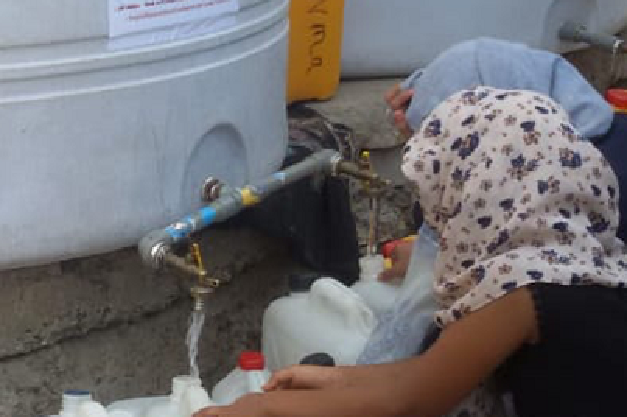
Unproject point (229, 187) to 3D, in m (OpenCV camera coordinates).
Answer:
(-0.17, -0.04, 2.96)

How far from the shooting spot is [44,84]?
2612mm

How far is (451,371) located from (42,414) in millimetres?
1186

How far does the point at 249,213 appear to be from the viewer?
125 inches

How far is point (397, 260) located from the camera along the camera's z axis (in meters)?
2.86

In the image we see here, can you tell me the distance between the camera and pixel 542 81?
2.38 meters

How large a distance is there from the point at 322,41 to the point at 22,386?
1.23 meters

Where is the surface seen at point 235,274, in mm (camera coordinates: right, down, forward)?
(-168, 143, 3239)

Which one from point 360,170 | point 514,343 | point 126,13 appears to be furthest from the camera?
point 360,170

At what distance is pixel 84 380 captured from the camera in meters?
2.99

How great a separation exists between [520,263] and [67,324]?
3.93 feet

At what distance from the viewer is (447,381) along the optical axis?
2.04m

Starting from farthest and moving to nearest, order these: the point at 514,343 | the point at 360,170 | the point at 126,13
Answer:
1. the point at 360,170
2. the point at 126,13
3. the point at 514,343

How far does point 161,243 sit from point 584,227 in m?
0.95

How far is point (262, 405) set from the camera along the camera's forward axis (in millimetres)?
2174

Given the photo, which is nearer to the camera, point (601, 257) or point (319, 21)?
point (601, 257)

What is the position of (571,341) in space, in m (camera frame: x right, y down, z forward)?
(0.35, 0.18, 2.02)

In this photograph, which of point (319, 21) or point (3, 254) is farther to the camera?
point (319, 21)

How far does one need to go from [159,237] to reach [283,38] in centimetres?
62

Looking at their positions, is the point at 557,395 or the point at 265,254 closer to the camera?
the point at 557,395

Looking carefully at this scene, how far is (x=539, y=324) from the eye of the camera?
2.00m

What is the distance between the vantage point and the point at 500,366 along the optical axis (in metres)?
2.12

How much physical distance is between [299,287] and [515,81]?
0.69 meters
